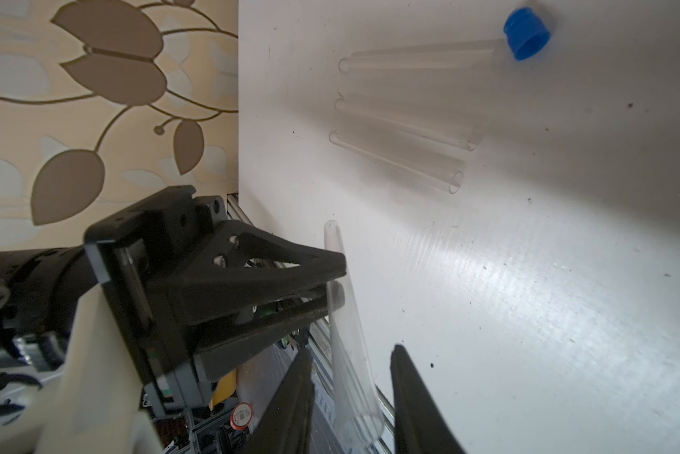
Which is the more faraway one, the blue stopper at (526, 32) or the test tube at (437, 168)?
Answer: The test tube
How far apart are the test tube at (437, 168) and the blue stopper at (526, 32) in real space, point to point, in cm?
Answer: 8.3 cm
